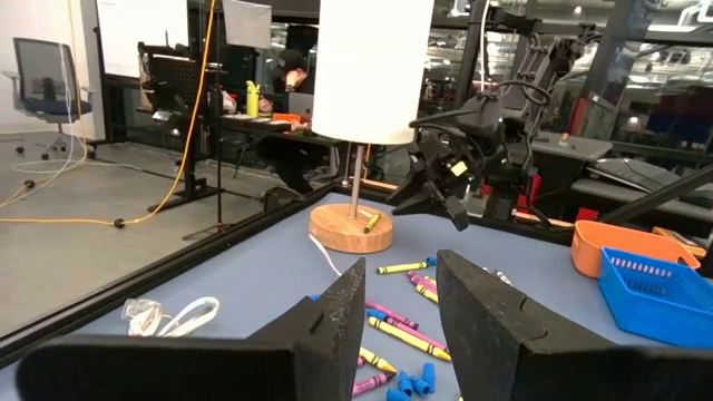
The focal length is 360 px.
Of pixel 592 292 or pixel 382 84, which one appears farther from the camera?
pixel 592 292

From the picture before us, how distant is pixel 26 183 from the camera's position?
9.255 ft

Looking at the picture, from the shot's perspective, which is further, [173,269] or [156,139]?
[156,139]

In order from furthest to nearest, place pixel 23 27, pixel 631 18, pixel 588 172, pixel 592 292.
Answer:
1. pixel 23 27
2. pixel 631 18
3. pixel 588 172
4. pixel 592 292

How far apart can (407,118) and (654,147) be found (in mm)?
3875

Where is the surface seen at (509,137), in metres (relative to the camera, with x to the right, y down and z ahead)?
(0.243, -0.108, 0.582)

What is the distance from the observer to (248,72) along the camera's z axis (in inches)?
125.15

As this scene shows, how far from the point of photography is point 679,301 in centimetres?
48.7

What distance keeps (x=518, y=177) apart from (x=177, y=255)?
58.7cm

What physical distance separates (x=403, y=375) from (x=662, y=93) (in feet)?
13.424

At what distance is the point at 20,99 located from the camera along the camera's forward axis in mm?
3309

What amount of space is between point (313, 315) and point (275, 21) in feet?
13.228

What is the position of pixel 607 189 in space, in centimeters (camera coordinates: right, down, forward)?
(66.6, -3.9, 96.1)

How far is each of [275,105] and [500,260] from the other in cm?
237.7

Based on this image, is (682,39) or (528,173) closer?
(528,173)

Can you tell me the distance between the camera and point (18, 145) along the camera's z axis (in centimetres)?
354.4

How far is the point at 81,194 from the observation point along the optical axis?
9.120 feet

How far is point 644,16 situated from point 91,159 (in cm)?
452.5

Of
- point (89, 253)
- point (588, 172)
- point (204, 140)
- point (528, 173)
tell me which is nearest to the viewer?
point (528, 173)

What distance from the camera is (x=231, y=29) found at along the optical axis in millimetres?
2971

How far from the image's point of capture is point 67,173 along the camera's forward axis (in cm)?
320.6

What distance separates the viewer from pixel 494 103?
1.731 ft

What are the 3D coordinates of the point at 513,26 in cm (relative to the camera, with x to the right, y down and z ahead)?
(47.3, -55.1, 110.5)
